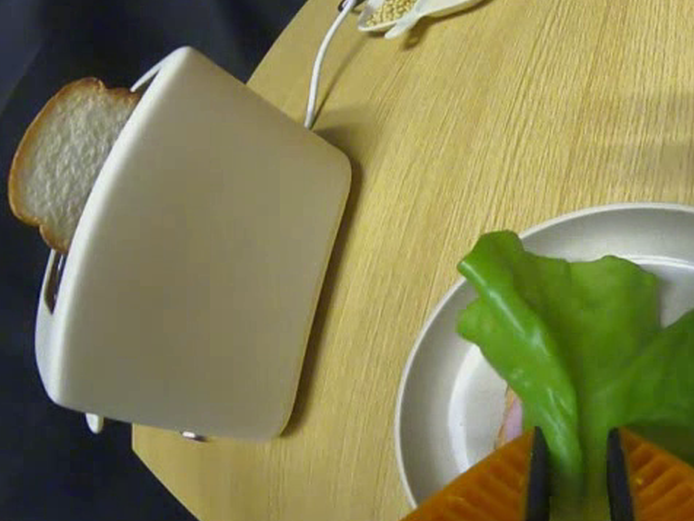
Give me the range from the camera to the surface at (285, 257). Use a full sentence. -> In camera coordinates, the surface at (285, 257) has a depth of 29.1 centimeters.
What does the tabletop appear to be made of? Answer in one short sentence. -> The tabletop appears to be made of light wood or a wood-look material.
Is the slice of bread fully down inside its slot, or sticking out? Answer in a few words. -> Sticking out of the slot
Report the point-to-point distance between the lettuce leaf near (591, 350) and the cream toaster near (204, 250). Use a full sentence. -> Taking depth into account, the lettuce leaf near (591, 350) and the cream toaster near (204, 250) are 19.7 centimeters apart.
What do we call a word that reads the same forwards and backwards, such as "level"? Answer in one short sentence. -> A word like that is called a palindrome.
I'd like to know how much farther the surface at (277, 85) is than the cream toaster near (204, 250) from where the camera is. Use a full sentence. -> The extra depth of the surface at (277, 85) over the cream toaster near (204, 250) is 27.9 centimeters.
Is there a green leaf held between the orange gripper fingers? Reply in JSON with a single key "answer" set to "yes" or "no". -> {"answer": "yes"}
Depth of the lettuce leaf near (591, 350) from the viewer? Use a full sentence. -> The lettuce leaf near (591, 350) lies at roughly 13.6 centimeters from the camera.
